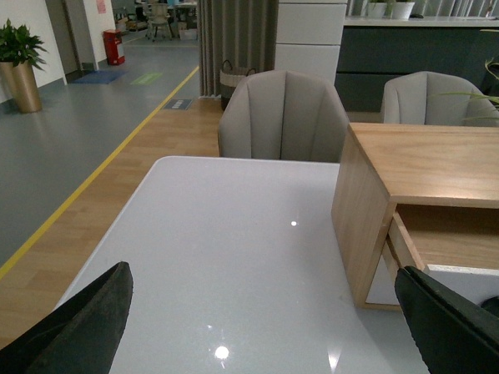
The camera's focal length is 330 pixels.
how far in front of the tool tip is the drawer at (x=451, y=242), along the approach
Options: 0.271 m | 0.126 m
0.271 m
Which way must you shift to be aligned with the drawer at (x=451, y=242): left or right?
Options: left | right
right
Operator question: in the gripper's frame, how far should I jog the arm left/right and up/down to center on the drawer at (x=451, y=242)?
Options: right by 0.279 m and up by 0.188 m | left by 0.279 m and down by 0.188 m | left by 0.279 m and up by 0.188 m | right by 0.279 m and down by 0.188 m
right by 0.279 m and down by 0.188 m
